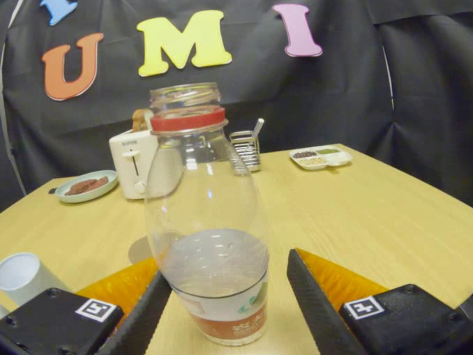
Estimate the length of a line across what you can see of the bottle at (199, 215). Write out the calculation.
Actual size ≈ 5.5 cm
Opposite edges: (146, 221), (260, 209)
Size in pixels = √((260 − 146)² + (221 − 209)²) = 115 px
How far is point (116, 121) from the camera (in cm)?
78.1
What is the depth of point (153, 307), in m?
0.091
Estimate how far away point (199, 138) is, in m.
0.095
